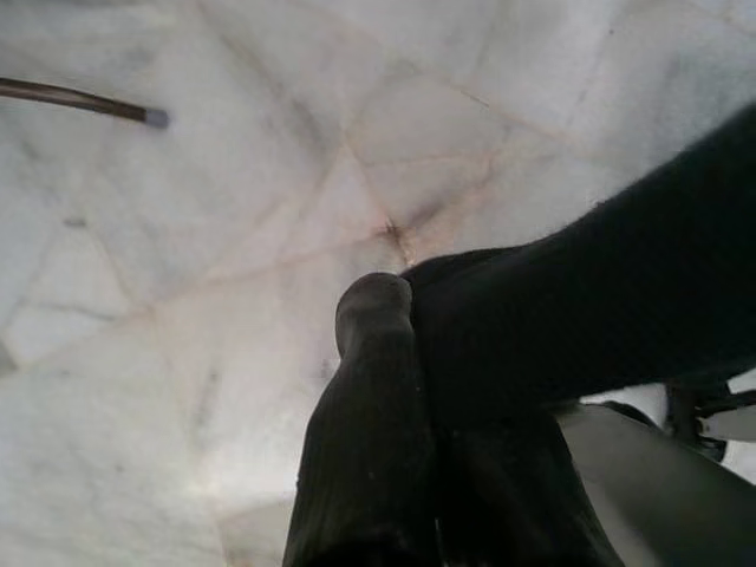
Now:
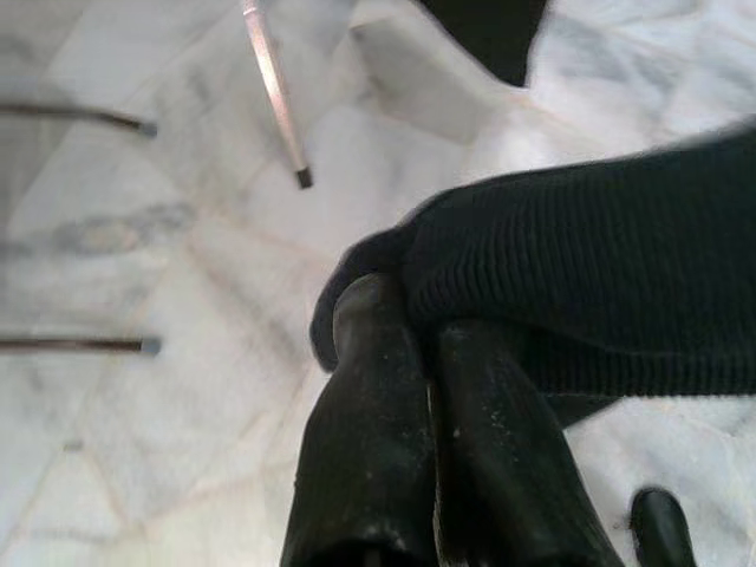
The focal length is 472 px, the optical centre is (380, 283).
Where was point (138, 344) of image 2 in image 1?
[143, 113]
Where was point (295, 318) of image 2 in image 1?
[323, 100]
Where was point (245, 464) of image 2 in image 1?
[260, 255]
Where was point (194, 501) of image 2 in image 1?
[205, 287]
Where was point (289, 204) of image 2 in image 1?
out of view
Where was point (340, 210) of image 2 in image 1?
out of view
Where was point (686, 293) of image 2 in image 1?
on the gripper
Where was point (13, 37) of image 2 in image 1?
out of view
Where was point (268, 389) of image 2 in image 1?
[289, 177]
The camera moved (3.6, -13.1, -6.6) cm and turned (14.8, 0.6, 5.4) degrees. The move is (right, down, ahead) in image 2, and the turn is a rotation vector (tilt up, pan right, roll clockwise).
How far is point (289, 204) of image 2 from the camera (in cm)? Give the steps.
In image 1: out of view, so can't triangulate
Estimated depth: about 83.0 cm
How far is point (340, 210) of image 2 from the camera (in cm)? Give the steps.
In image 1: out of view, so can't triangulate
Estimated depth: about 82.2 cm
